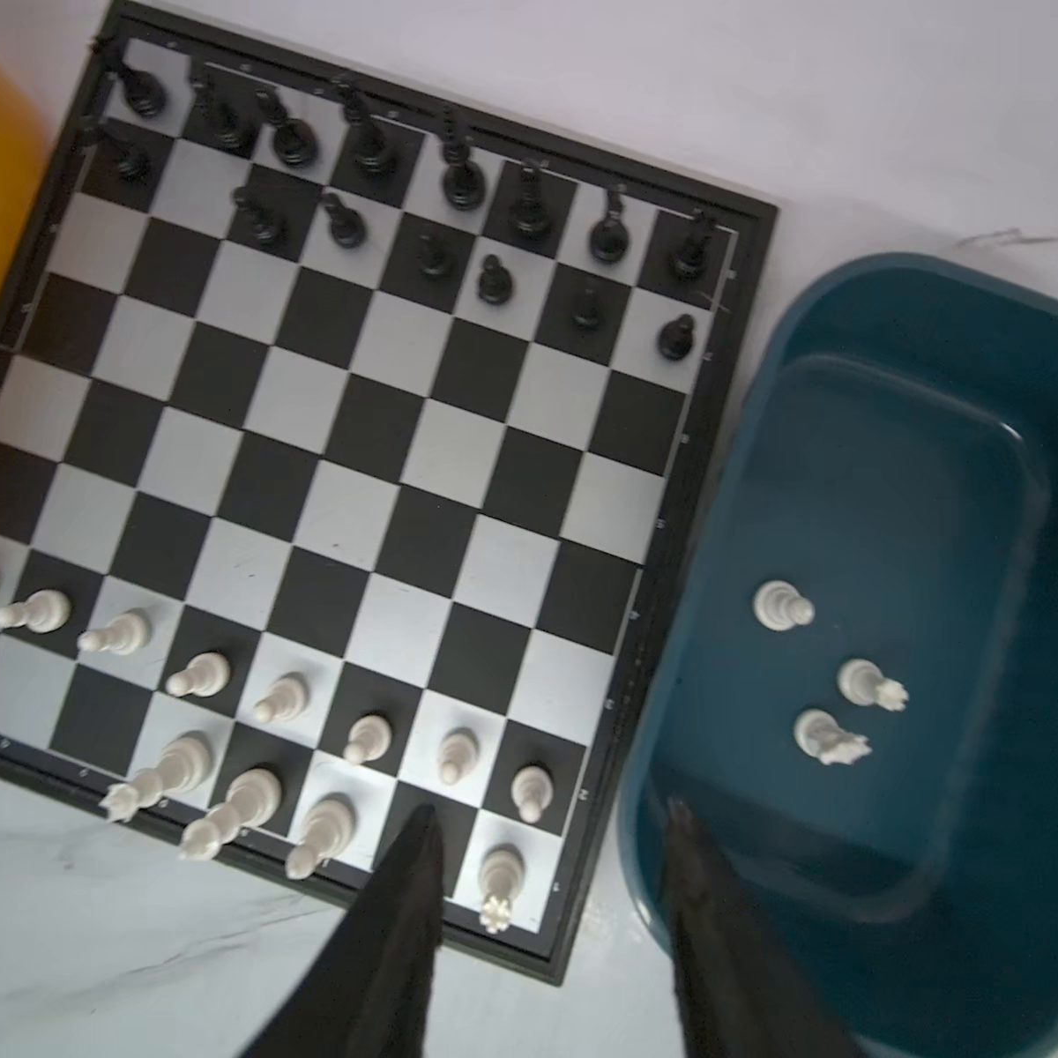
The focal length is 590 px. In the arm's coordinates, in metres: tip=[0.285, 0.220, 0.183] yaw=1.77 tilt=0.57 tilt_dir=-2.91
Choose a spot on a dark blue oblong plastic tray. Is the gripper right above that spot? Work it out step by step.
Dark blue oblong plastic tray: pixel (979, 468)
Going straight down, the gripper lands at: (550, 672)
Error right in the image ≈ 0.193 m
Error up in the image ≈ 0.081 m
Image right, in the arm's axes = (cos(yaw), sin(yaw)) = (cos(1.77), sin(1.77)) = (-0.198, 0.980)
Image up, in the arm's axes = (-sin(yaw), cos(yaw)) = (-0.980, -0.198)
Move = error right · image right + error up · image up = 0.193 · (-0.198, 0.980) + 0.081 · (-0.980, -0.198) = (-0.118, 0.173) m
Target = tip + move = (0.285, 0.220) + (-0.118, 0.173) = (0.167, 0.393) m
Length of the move = √((-0.118)² + 0.173²) = 0.209 m
Lined up (within 0.02 m)? 0.209 ≥ 0.02, so no
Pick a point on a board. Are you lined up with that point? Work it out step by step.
Board: pixel (379, 479)
Going straight down, the gripper lands at: (550, 672)
Error right in the image ≈ -0.072 m
Error up in the image ≈ 0.076 m
Image right, in the arm's axes = (cos(yaw), sin(yaw)) = (cos(1.77), sin(1.77)) = (-0.198, 0.980)
Image up, in the arm's axes = (-sin(yaw), cos(yaw)) = (-0.980, -0.198)
Move = error right · image right + error up · image up = -0.072 · (-0.198, 0.980) + 0.076 · (-0.980, -0.198) = (-0.060, -0.086) m
Target = tip + move = (0.285, 0.220) + (-0.060, -0.086) = (0.225, 0.134) m
Length of the move = √((-0.060)² + (-0.086)²) = 0.105 m
Lined up (within 0.02 m)? 0.105 ≥ 0.02, so no
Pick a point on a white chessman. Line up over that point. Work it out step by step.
White chessman: pixel (179, 773)
Going straight down, the gripper lands at: (550, 672)
Error right in the image ≈ -0.144 m
Error up in the image ≈ -0.034 m
Image right, in the arm's axes = (cos(yaw), sin(yaw)) = (cos(1.77), sin(1.77)) = (-0.198, 0.980)
Image up, in the arm's axes = (-sin(yaw), cos(yaw)) = (-0.980, -0.198)
Move = error right · image right + error up · image up = -0.144 · (-0.198, 0.980) + (-0.034) · (-0.980, -0.198) = (0.062, -0.134) m
Target = tip + move = (0.285, 0.220) + (0.062, -0.134) = (0.347, 0.086) m
Length of the move = √(0.062² + (-0.134)²) = 0.148 m
Already lined up (within 0.02 m)? 0.148 ≥ 0.02, so no
